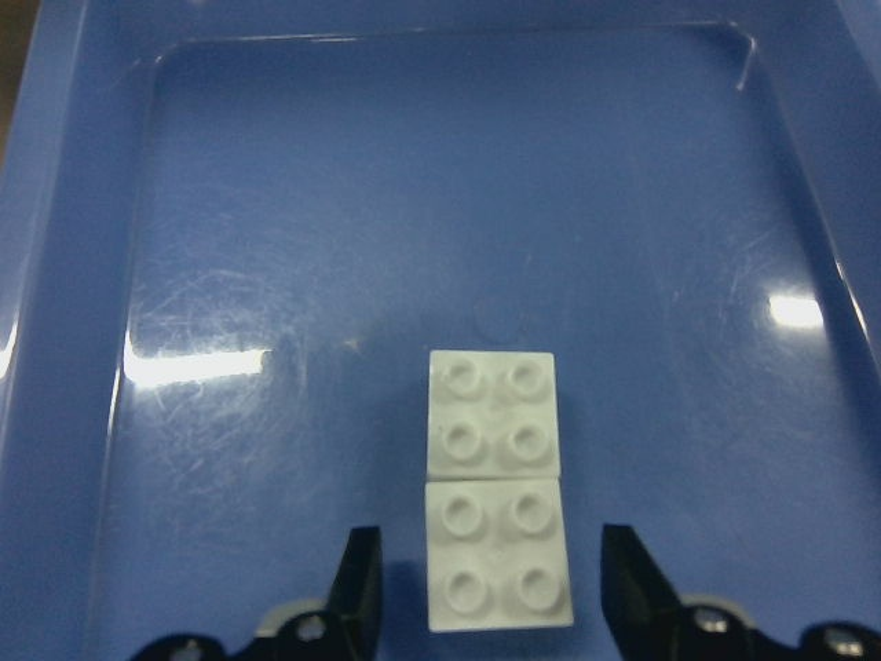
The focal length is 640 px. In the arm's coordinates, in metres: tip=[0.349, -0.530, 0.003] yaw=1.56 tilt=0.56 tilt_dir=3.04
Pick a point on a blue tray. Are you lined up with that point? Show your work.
Blue tray: at (274, 207)
Going straight down, the gripper lands at: (490, 561)
Gap right in the picture: about -0.063 m
Gap up in the picture: about 0.107 m
Picture right, in the arm's axes = (cos(yaw), sin(yaw)) = (cos(1.56), sin(1.56)) = (0.011, 1.000)
Picture up, in the arm's axes = (-sin(yaw), cos(yaw)) = (-1.000, 0.011)
Move = gap right * picture right + gap up * picture up = -0.063 * (0.011, 1.000) + 0.107 * (-1.000, 0.011) = (-0.108, -0.062) m
New position = tip + move = (0.349, -0.530) + (-0.108, -0.062) = (0.241, -0.592) m
Distance to move = sqrt((-0.108)^2 + (-0.062)^2) = 0.125 m
Lined up (within 0.02 m)? 0.125 >= 0.02, so no
